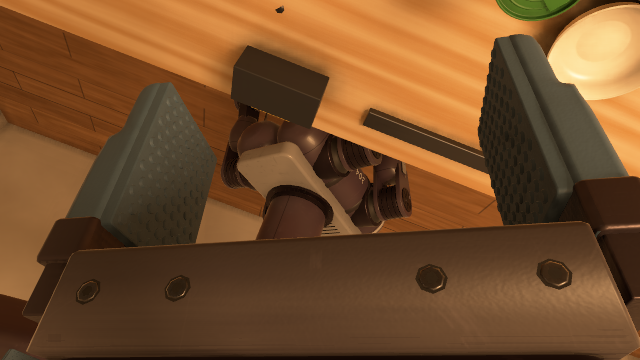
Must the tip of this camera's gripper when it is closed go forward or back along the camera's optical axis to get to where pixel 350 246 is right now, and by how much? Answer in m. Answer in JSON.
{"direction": "back", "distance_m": 0.061}

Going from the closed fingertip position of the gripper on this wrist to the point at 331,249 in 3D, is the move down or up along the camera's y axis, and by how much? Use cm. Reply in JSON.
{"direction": "down", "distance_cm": 3.6}

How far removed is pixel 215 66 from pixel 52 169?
2.17m

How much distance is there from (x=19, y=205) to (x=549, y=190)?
8.594ft

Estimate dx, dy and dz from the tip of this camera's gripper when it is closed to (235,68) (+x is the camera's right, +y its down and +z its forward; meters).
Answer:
(-0.112, -0.120, 0.375)

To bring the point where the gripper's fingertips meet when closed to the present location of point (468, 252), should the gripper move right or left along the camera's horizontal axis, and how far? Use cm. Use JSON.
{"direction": "right", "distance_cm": 2.0}

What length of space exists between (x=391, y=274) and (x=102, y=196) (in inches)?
2.86

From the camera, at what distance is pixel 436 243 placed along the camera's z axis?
6.5cm

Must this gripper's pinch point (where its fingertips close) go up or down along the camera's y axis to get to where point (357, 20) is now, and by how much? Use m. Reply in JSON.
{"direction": "up", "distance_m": 0.171}

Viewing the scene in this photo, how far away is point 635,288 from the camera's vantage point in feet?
0.20

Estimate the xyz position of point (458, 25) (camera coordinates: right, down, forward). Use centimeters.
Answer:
(15.9, -17.8, 45.2)

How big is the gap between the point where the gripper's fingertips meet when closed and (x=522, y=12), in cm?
26.6

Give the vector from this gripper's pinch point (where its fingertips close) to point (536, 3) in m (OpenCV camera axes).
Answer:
(0.164, -0.114, 0.177)

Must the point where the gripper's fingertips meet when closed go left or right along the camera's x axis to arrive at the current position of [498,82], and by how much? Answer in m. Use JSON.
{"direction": "right", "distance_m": 0.044}

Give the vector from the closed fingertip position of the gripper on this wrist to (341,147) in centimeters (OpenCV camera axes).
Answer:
(4.9, -5.7, 84.6)

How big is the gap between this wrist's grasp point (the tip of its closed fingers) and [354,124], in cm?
49.1

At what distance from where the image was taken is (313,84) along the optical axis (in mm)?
521

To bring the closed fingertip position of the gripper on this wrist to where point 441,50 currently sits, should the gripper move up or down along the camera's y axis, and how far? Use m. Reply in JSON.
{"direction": "up", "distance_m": 0.135}

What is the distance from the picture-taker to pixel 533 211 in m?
0.09

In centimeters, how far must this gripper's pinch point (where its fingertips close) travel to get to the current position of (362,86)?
44.1
